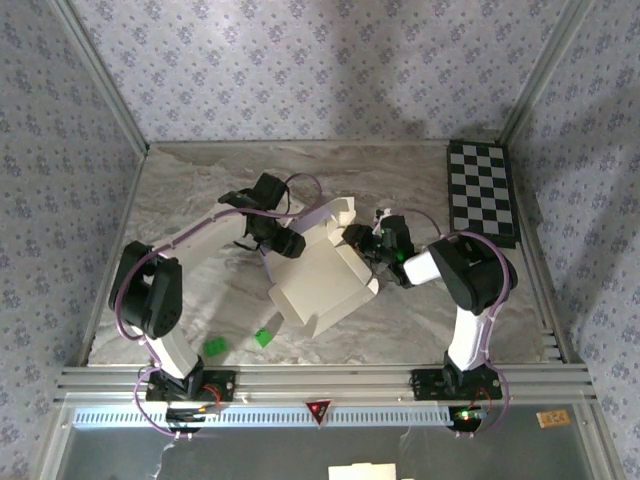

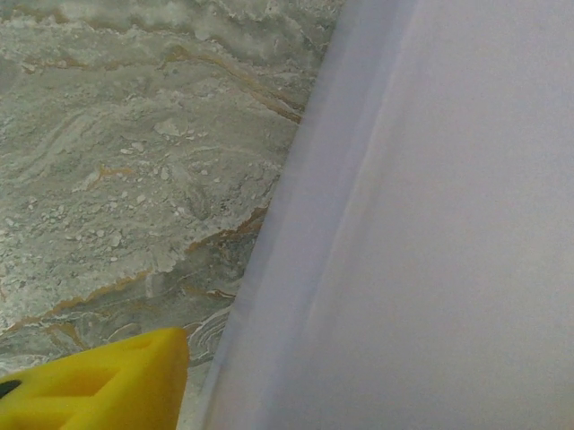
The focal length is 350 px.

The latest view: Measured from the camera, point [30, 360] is 16.3 cm away.
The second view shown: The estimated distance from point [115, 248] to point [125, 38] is 9.6 cm.
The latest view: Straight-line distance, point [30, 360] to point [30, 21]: 15.2 cm.
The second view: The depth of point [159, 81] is 16.1 cm.
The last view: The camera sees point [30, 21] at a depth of 15.0 cm.
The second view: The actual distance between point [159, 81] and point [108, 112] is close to 2.7 cm.
